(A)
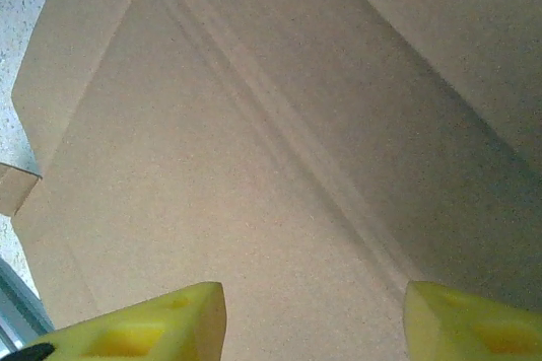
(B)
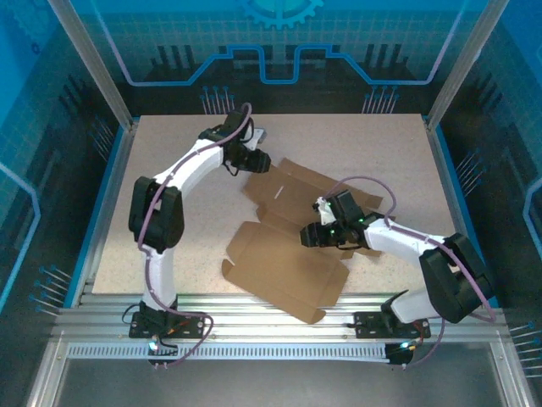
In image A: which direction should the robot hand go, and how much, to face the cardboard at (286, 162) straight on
The move is 0.9 cm left and 0.6 cm up.
